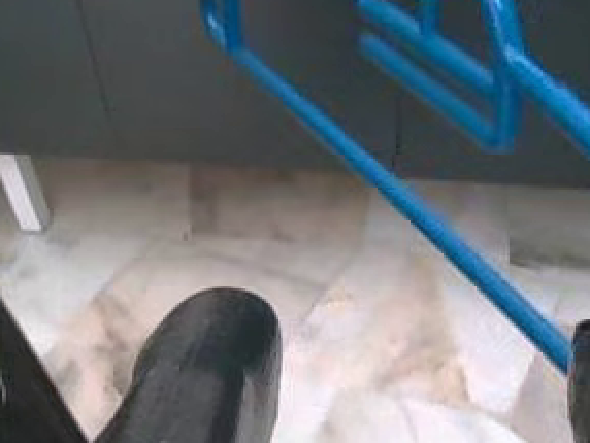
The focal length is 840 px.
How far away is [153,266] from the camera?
133.1 cm

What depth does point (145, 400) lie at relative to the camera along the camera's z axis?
0.074 metres

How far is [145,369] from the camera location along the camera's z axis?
0.266ft

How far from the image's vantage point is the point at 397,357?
1127mm

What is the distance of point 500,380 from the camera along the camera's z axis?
107.7 centimetres

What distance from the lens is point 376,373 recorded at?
110.8 cm

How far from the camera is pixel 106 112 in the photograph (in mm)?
1121

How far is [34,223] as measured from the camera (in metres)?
1.405
